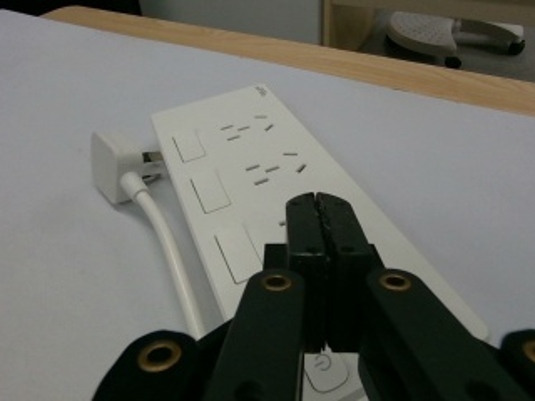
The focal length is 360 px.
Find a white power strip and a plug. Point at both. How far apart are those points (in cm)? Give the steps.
White power strip: at (246, 157), depth ≈ 20.5 cm
Plug: at (117, 157), depth ≈ 19.6 cm
Difference in the image plane ≈ 6.9 cm
Depth difference = 20.5 − 19.6 = 0.9 cm
Distance = √(difference in the image plane² + depth difference²) = √(6.9² + 0.9²) = 7.0 cm
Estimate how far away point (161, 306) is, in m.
0.170
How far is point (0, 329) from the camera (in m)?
0.165
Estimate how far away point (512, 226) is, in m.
0.192
